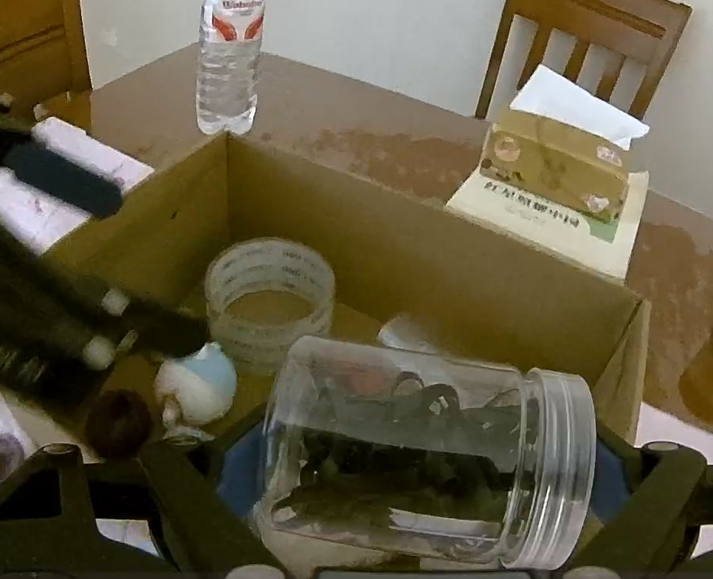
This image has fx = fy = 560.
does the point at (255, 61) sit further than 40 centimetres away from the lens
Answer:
yes
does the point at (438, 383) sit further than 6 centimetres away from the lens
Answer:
yes
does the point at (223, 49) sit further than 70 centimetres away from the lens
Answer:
no
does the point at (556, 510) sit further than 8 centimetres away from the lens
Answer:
yes
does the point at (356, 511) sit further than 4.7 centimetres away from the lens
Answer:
yes
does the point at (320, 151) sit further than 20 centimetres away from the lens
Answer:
yes
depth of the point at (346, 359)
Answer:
12.9 centimetres
